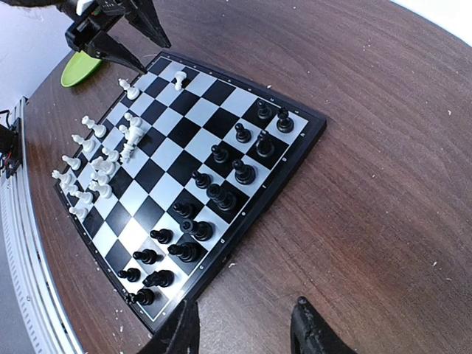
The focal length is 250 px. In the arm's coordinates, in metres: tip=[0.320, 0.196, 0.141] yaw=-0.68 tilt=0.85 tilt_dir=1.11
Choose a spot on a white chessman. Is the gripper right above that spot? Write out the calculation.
White chessman: at (133, 91)
Going straight down, the gripper lands at: (279, 291)
Gap right in the image ≈ -0.180 m
Gap up in the image ≈ 0.253 m
Image right, in the arm's axes = (cos(yaw), sin(yaw)) = (cos(-0.68), sin(-0.68)) = (0.778, -0.629)
Image up, in the arm's axes = (-sin(yaw), cos(yaw)) = (0.629, 0.778)
Move = gap right × image right + gap up × image up = -0.180 × (0.778, -0.629) + 0.253 × (0.629, 0.778) = (0.019, 0.310) m
Target = tip + move = (0.320, 0.196) + (0.019, 0.310) = (0.339, 0.506) m
Distance to move = √(0.019² + 0.310²) = 0.311 m
Lined up (within 0.02 m)? 0.311 ≥ 0.02, so no
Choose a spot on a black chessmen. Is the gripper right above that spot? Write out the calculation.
Black chessmen: at (163, 278)
Going straight down, the gripper lands at: (279, 291)
Gap right in the image ≈ -0.103 m
Gap up in the image ≈ 0.012 m
Image right, in the arm's axes = (cos(yaw), sin(yaw)) = (cos(-0.68), sin(-0.68)) = (0.778, -0.629)
Image up, in the arm's axes = (-sin(yaw), cos(yaw)) = (0.629, 0.778)
Move = gap right × image right + gap up × image up = -0.103 × (0.778, -0.629) + 0.012 × (0.629, 0.778) = (-0.073, 0.074) m
Target = tip + move = (0.320, 0.196) + (-0.073, 0.074) = (0.247, 0.270) m
Distance to move = √((-0.073)² + 0.074²) = 0.104 m
Lined up (within 0.02 m)? 0.104 ≥ 0.02, so no
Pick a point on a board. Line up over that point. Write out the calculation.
Board: at (190, 119)
Going straight down, the gripper lands at: (279, 291)
Gap right in the image ≈ -0.087 m
Gap up in the image ≈ 0.186 m
Image right, in the arm's axes = (cos(yaw), sin(yaw)) = (cos(-0.68), sin(-0.68)) = (0.778, -0.629)
Image up, in the arm's axes = (-sin(yaw), cos(yaw)) = (0.629, 0.778)
Move = gap right × image right + gap up × image up = -0.087 × (0.778, -0.629) + 0.186 × (0.629, 0.778) = (0.049, 0.199) m
Target = tip + move = (0.320, 0.196) + (0.049, 0.199) = (0.369, 0.395) m
Distance to move = √(0.049² + 0.199²) = 0.205 m
Already lined up (within 0.02 m)? 0.205 ≥ 0.02, so no
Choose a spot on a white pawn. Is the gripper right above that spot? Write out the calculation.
White pawn: at (99, 128)
Going straight down, the gripper lands at: (279, 291)
Gap right in the image ≈ -0.232 m
Gap up in the image ≈ 0.203 m
Image right, in the arm's axes = (cos(yaw), sin(yaw)) = (cos(-0.68), sin(-0.68)) = (0.778, -0.629)
Image up, in the arm's axes = (-sin(yaw), cos(yaw)) = (0.629, 0.778)
Move = gap right × image right + gap up × image up = -0.232 × (0.778, -0.629) + 0.203 × (0.629, 0.778) = (-0.053, 0.304) m
Target = tip + move = (0.320, 0.196) + (-0.053, 0.304) = (0.267, 0.500) m
Distance to move = √((-0.053)² + 0.304²) = 0.309 m
Lined up (within 0.02 m)? 0.309 ≥ 0.02, so no
